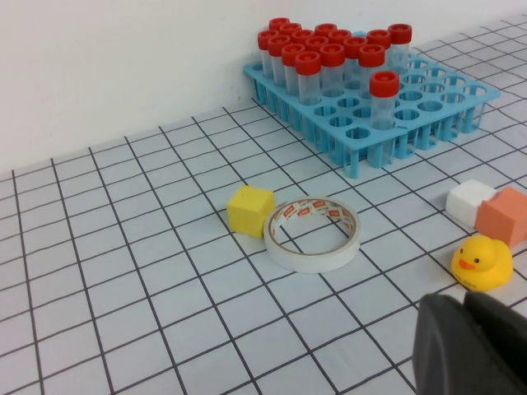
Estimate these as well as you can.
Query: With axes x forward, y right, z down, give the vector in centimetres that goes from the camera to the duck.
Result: (39.8, 17.1, 4.8)
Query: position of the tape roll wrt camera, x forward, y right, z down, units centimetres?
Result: (44.4, 5.6, 5.2)
